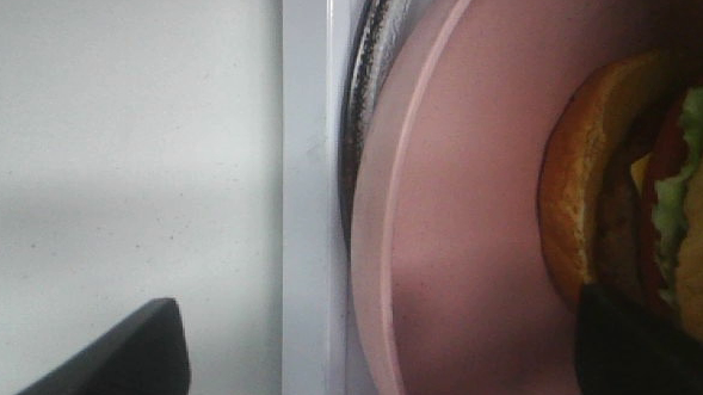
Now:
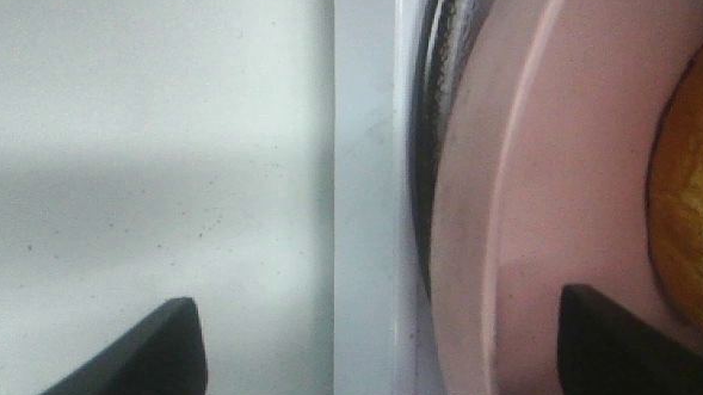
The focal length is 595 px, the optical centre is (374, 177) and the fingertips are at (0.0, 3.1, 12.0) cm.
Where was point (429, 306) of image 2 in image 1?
[351, 291]
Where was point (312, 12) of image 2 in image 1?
[266, 56]
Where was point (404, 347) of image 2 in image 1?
[337, 327]
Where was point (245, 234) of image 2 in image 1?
[209, 237]
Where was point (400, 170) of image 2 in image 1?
[331, 182]
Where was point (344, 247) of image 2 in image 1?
[289, 245]
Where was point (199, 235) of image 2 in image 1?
[171, 238]
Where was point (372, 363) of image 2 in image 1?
[313, 344]
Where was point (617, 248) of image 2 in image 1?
[514, 248]
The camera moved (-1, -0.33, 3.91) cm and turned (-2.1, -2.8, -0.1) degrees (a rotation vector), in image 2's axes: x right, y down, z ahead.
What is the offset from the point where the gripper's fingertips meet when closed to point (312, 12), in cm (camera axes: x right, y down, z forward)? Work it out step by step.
Same point in image 1: (266, 56)
Lens distortion: small
Corrected for the turn = (266, 56) rotated by (2.1, 2.8, 0.1) degrees = (295, 34)
Disparity in y = 34 - 12 = 22 px
Pixels from centre = 34 - 177 = -143 px
Depth = (focal length * move down - pixels from centre * move ahead) / disparity = (595 * (-0.33) - (-143) * 3.91) / 22 = (-196.35 - (-559.13)) / 22 = 362.78 / 22 = 16.5 cm
Right of the camera = (x - centre x) * depth / focal length = (312 - 374) * 16.5 / 595 = -1.7 cm
Down from the camera = (y - centre y) * depth / focal length = (12 - 177) * 16.5 / 595 = -4.6 cm
Offset = (right, down, depth) - fingertips = (-1.7, -4.6, 16.5) - (0.0, 3.1, 12.0) = (-1.7, -7.7, 4.5) cm
Would closing now pinch that exact spot? no
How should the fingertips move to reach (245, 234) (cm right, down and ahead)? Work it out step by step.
Same point in image 1: (209, 237)
Lens distortion: small
Corrected for the turn = (209, 237) rotated by (2.1, 2.8, 0.1) degrees = (240, 214)
Disparity in y = 214 - 234 = -20 px
Pixels from centre = 214 - 177 = 37 px
Depth = (focal length * move down - pixels from centre * move ahead) / disparity = (595 * (-0.33) - 37 * 3.91) / (-20) = (-196.35 - 144.67) / (-20) = -341.02 / (-20) = 17.1 cm
Right of the camera = (x - centre x) * depth / focal length = (245 - 374) * 17.1 / 595 = -3.7 cm
Down from the camera = (y - centre y) * depth / focal length = (234 - 177) * 17.1 / 595 = 1.6 cm
Offset = (right, down, depth) - fingertips = (-3.7, 1.6, 17.1) - (0.0, 3.1, 12.0) = (-3.7, -1.5, 5.1) cm
Would closing now pinch that exact spot? no
